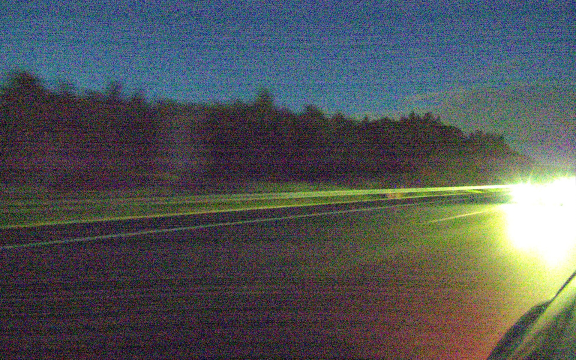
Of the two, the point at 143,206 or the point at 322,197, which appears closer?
the point at 143,206

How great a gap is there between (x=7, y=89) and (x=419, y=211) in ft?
121

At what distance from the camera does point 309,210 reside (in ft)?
43.9

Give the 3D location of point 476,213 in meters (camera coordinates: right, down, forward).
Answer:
(8.28, 1.54, 12.81)

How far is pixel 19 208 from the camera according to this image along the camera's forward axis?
9.07 metres

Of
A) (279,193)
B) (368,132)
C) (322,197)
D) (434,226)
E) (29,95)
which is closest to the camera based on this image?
(434,226)

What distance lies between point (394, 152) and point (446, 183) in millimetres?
11853

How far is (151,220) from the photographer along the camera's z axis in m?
10.2

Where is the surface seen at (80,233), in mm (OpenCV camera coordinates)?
(-5324, 1428, 7783)

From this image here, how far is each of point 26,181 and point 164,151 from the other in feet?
27.7

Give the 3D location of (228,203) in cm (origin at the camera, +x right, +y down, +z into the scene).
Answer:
(-261, 123, 1400)

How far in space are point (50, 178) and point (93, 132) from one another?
8420 mm

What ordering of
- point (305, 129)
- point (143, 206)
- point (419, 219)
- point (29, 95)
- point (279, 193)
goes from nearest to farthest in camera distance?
1. point (419, 219)
2. point (143, 206)
3. point (279, 193)
4. point (29, 95)
5. point (305, 129)

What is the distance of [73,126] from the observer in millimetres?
24395

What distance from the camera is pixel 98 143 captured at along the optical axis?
971 inches

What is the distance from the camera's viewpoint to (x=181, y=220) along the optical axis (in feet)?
33.1

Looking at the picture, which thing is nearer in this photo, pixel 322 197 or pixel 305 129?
pixel 322 197

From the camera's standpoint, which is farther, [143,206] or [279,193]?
[279,193]

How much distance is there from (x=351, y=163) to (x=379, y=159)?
924 centimetres

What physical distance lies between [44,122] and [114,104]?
17.6 ft

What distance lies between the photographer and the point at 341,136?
40546 mm

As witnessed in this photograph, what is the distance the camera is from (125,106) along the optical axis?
2527cm

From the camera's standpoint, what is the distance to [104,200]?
34.4 feet
